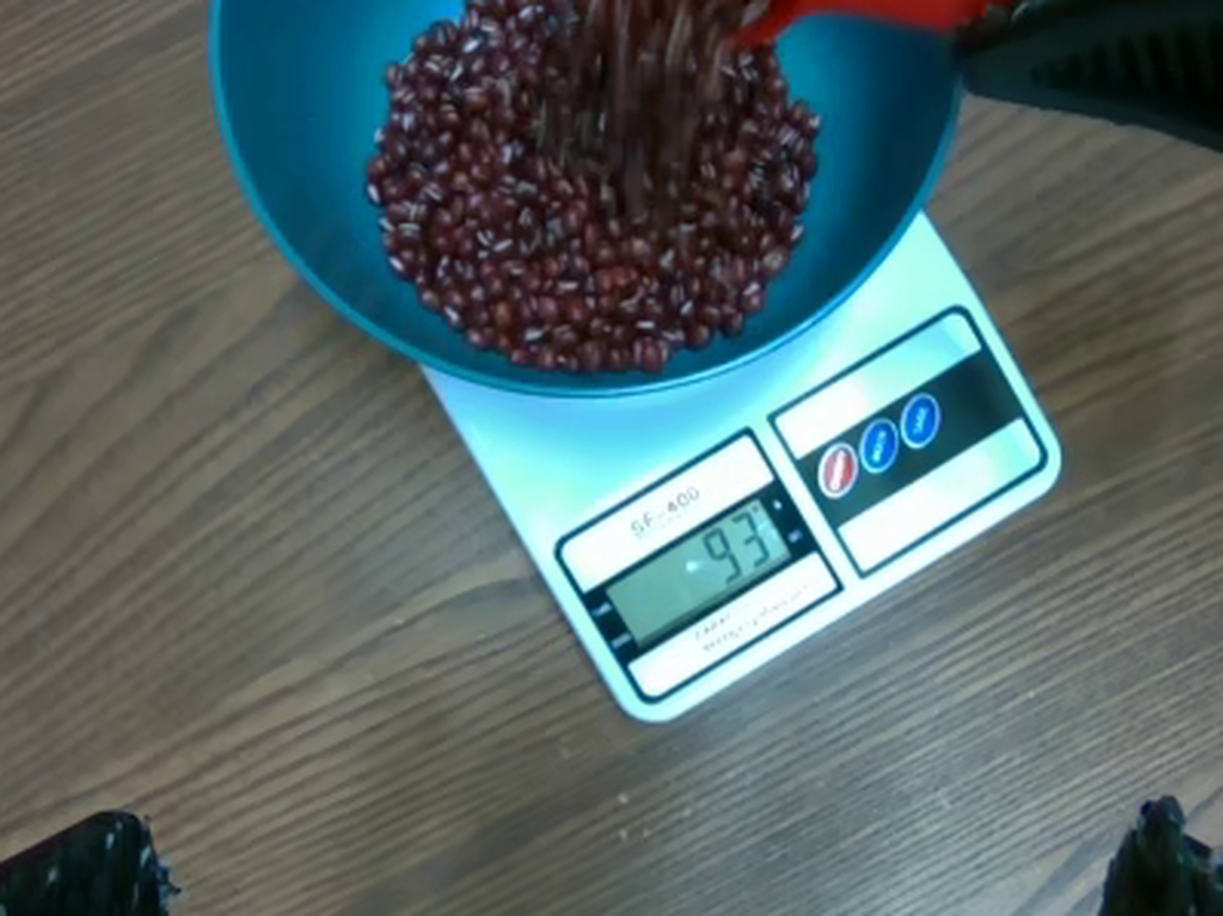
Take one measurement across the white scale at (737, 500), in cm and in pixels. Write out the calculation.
Physical size ≈ 15.2 cm
Edge pixels: (535, 556), (980, 298)
Size in the image = √((980 - 535)² + (556 - 298)²) = 514 px
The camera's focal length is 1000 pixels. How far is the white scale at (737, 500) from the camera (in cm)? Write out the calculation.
Distance from the camera = focal length · physical size / size in the image = 1000 · 15.2 / 514 = 29.6 cm
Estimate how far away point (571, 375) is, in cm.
26.4
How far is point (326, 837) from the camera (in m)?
0.303
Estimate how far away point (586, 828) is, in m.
0.303
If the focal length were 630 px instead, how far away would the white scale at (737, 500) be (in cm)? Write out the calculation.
Distance from the camera = focal length · physical size / size in the image = 630 · 15.2 / 514 = 18.6 cm
